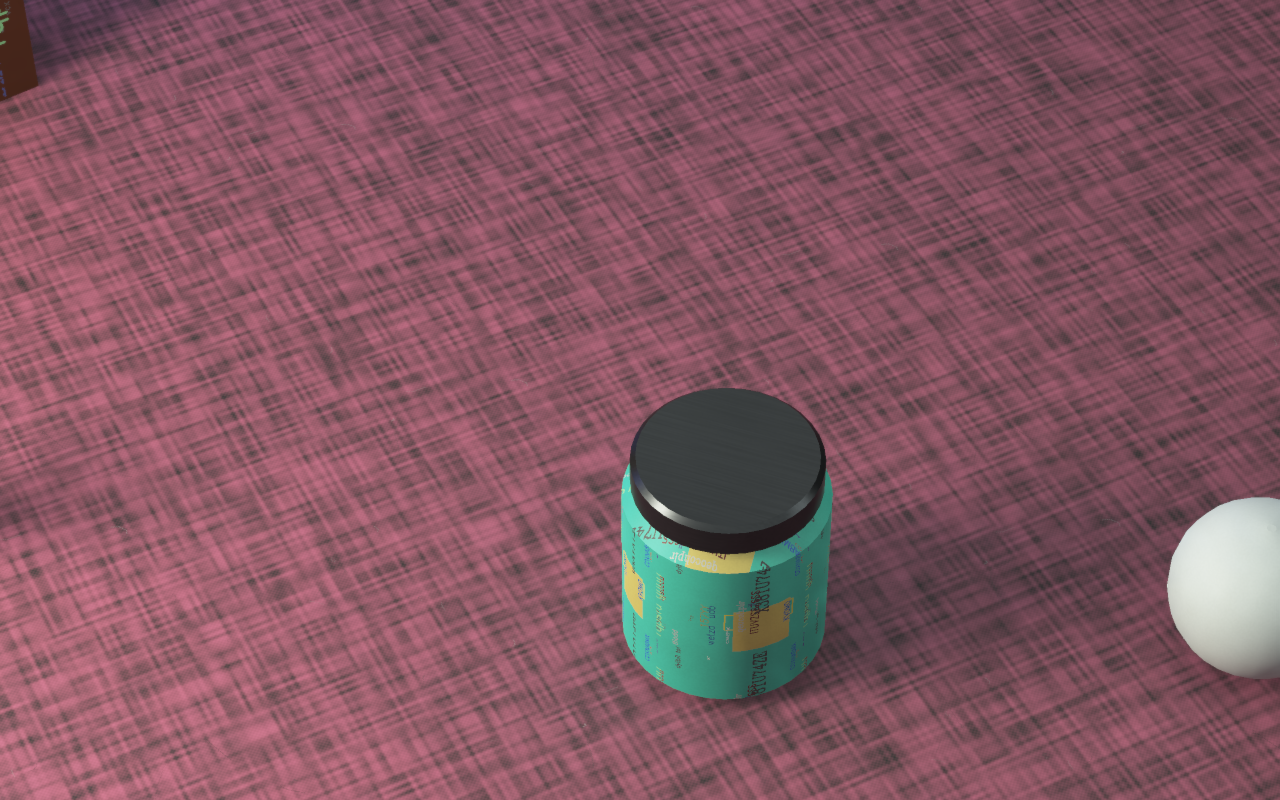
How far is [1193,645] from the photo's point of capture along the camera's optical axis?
1.228 metres

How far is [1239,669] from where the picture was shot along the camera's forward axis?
4.005 feet

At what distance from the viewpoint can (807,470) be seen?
1.188 meters

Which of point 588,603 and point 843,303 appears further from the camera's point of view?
point 843,303

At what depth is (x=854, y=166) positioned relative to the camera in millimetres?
1438

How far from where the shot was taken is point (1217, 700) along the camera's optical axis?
1241mm

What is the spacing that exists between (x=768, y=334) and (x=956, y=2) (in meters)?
0.227

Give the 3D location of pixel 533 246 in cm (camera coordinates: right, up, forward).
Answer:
(-4.5, 6.4, 140.5)

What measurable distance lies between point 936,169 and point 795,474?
28.9cm

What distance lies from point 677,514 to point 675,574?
0.027 metres

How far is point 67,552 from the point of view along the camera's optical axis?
4.235ft

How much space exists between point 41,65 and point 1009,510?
48.4 cm

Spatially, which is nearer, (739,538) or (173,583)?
(739,538)

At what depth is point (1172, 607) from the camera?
1.231m

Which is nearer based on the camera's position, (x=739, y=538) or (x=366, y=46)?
(x=739, y=538)

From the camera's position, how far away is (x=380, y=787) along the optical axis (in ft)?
3.984

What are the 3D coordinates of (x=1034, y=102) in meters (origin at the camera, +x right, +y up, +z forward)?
(0.172, 0.130, 1.466)

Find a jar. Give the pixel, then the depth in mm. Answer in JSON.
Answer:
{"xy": [725, 543], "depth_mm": 1175}
